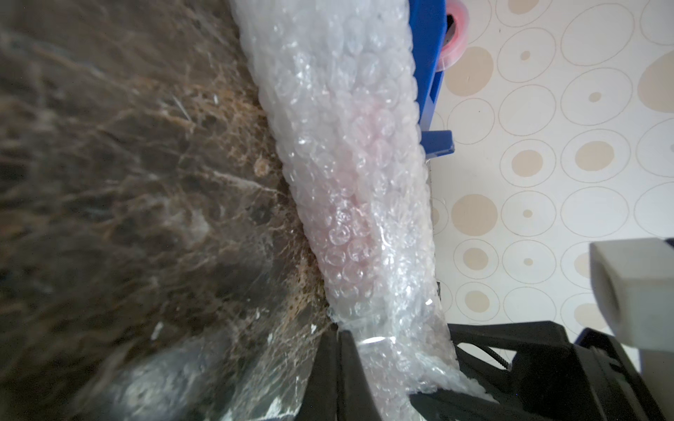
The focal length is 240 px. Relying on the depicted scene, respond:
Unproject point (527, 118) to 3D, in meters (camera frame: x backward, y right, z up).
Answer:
(-0.545, 0.447, 0.200)

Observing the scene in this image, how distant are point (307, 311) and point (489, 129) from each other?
2.134ft

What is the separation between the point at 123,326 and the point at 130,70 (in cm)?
6.1

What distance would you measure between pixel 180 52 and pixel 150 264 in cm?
6.0

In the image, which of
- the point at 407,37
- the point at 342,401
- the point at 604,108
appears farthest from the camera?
the point at 604,108

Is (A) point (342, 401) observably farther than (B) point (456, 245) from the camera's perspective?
No

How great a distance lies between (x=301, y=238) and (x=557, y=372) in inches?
6.67

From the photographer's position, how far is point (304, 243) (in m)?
0.124

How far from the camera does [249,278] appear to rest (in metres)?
0.093

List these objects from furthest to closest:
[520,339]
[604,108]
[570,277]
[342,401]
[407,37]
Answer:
[570,277]
[604,108]
[520,339]
[407,37]
[342,401]

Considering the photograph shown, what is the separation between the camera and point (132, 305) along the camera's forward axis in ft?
0.197

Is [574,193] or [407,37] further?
[574,193]

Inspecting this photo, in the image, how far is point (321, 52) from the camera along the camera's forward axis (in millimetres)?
95

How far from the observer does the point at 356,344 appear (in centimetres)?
12.9

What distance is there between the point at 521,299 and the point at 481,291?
0.282 feet

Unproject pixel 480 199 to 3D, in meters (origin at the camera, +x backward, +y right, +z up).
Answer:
(-0.609, 0.378, 0.026)

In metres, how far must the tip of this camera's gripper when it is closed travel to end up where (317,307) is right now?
0.039

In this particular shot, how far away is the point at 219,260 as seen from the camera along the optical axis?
0.082 m

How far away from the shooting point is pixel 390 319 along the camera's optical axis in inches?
4.95

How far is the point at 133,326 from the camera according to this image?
0.060 m

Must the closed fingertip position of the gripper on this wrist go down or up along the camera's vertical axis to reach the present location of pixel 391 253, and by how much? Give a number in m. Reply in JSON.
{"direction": "up", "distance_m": 0.029}

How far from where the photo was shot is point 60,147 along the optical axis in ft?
0.165

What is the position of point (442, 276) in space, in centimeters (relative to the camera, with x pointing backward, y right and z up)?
(-67.5, 30.9, -17.7)

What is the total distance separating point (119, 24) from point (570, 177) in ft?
2.423

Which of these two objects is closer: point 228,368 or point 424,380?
point 228,368

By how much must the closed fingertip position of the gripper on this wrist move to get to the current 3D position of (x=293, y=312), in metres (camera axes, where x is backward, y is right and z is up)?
(-0.020, -0.020, 0.004)

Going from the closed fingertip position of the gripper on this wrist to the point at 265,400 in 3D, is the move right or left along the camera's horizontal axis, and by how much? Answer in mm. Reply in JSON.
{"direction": "left", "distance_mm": 29}
